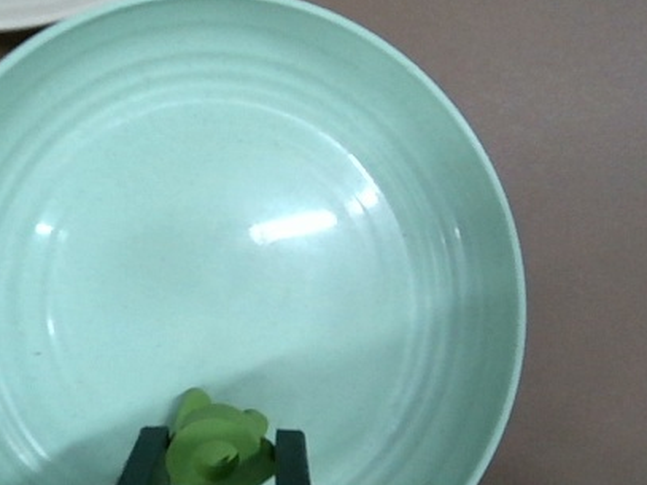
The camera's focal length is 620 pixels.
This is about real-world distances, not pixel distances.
- What distance is there between the spot at pixel <480, 263> and the spot at pixel <37, 433>? A rough figure will do.
- 16 centimeters
- Estimate the distance from the camera to the green letter near <205, 479>. A rough figure will do.
- 16 centimeters
- Say how far the green letter near <205, 479> is from the spot at pixel <0, 232>. A rough figure will do.
- 10 centimeters
- Find the distance between the spot at pixel <0, 232> and the camera. A rough figure will do.
- 18 centimeters
- Which is closest to the camera between the spot at pixel <37, 433> and the spot at pixel <229, 89>?
- the spot at pixel <37, 433>
- If I'm looking through this camera, how far away is the spot at pixel <511, 201>? A rough figure will do.
- 25 centimeters
- Distance of the spot at pixel <480, 263> from the lens? A rough figure will do.
- 22 centimeters
- Is the spot at pixel <464, 194> more distant from the camera than 31 centimeters?
- nope
